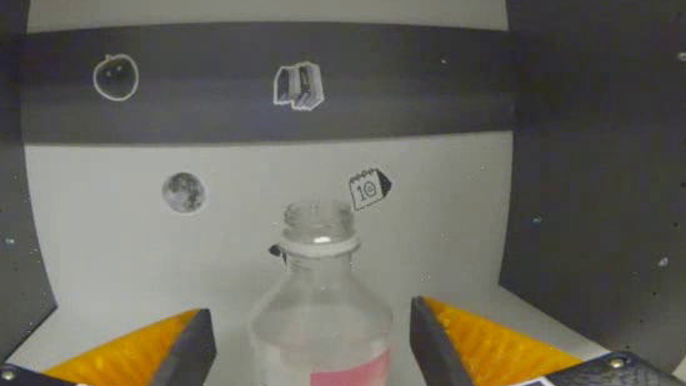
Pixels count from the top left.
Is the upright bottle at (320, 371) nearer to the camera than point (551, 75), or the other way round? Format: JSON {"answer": "upright bottle at (320, 371)"}
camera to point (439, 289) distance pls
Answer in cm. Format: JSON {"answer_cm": 46}
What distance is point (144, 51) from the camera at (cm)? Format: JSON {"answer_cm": 31}
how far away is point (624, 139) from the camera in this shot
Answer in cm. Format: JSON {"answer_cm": 27}
